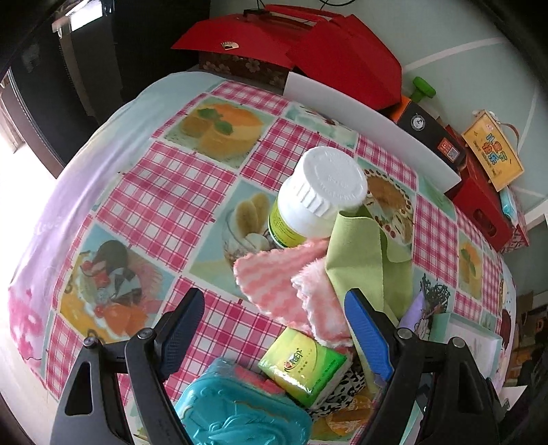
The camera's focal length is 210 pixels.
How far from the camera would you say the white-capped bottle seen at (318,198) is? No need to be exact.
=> 0.12 metres.
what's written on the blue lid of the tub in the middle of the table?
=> the lid is white, not blue
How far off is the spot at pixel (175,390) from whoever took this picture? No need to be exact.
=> 0.14 metres.
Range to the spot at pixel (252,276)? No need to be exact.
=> 0.17 metres.
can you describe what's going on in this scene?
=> a black two-fingered gripper reaches over a table covered with a pink checkered cloth printed with food pictures. in the middle there's a tub with a white lid, some pink and green fabric, a green and white packet and a teal plastic item. more clutter, including red and orange boxes, sits along the far side.
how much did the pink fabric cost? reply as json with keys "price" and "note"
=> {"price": null, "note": "can't tell the price from a photo"}
